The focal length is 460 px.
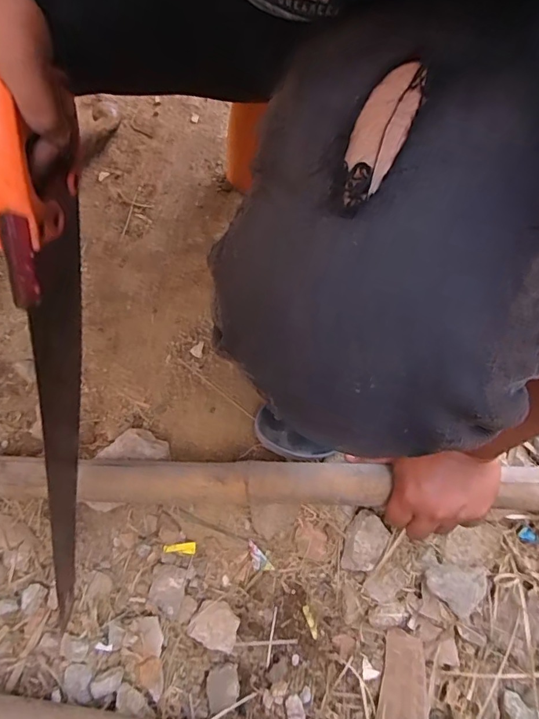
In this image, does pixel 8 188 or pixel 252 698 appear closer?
pixel 8 188

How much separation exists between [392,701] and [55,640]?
377mm

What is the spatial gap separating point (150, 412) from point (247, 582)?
23.8cm

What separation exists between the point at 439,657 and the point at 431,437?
446 mm

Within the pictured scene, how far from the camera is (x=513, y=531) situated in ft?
1.745

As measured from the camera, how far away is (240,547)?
1.829 ft

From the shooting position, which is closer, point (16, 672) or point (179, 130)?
point (16, 672)

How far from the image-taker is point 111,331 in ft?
2.074

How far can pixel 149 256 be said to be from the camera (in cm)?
66.0

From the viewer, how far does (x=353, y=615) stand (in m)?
0.539

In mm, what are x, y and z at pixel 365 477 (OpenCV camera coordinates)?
(98, 119, 473)

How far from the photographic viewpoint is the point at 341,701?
20.78 inches

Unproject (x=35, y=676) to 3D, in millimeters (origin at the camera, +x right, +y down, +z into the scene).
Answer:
(-257, 348, 530)

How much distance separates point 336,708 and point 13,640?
36.7 cm

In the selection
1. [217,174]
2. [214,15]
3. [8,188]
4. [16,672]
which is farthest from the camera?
[217,174]

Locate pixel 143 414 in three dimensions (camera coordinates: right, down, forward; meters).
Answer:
(-0.164, 0.070, 0.608)

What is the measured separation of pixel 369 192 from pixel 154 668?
557mm

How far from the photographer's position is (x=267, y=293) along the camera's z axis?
0.180 metres

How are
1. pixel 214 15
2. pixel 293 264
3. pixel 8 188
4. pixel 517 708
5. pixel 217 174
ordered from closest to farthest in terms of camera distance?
pixel 293 264 < pixel 8 188 < pixel 214 15 < pixel 517 708 < pixel 217 174

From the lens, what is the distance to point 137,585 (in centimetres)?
55.2

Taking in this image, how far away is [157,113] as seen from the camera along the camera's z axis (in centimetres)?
70.3

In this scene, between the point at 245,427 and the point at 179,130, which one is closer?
the point at 245,427

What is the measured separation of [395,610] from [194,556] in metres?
0.235
